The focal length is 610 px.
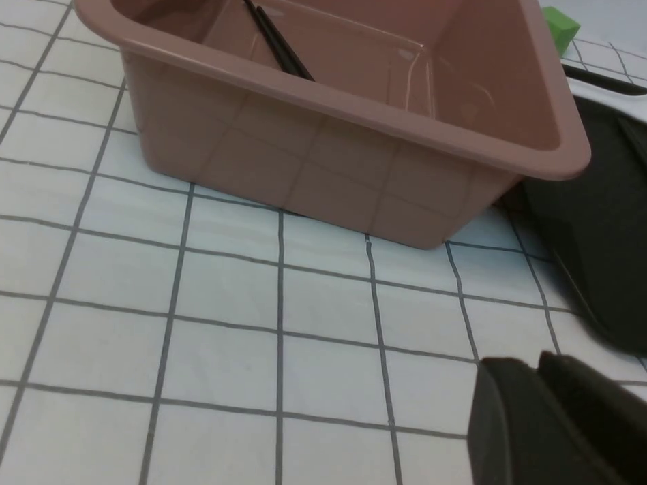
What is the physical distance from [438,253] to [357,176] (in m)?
0.07

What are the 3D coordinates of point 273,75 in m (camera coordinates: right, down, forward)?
(-0.020, -0.066, 0.241)

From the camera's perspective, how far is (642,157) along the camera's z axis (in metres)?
0.47

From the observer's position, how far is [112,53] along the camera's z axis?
1.232ft

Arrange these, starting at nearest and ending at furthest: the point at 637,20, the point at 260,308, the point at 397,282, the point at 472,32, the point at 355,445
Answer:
the point at 355,445 → the point at 260,308 → the point at 397,282 → the point at 472,32 → the point at 637,20

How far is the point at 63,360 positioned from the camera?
0.738 feet

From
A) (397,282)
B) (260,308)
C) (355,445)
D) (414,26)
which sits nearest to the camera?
(355,445)

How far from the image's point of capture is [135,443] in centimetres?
21.2

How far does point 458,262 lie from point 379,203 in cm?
6.3

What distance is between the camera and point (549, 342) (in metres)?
0.31

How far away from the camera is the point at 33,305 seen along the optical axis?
0.779 feet

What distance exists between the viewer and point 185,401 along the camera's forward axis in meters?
0.23

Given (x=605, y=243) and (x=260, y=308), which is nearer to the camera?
(x=260, y=308)

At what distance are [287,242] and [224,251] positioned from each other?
1.31 inches

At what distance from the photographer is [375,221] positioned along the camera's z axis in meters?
0.31

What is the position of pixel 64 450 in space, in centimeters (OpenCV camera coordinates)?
(-8.7, 7.0, 20.3)

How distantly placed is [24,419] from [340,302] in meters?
0.14

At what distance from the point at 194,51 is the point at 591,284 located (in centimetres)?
24.2

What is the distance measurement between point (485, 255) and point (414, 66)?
20.1 cm

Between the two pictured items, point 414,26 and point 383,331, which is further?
point 414,26

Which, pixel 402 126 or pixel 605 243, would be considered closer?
pixel 402 126

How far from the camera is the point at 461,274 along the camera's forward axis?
32.6 centimetres

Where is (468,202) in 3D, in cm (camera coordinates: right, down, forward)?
(6.7, -1.9, 29.1)
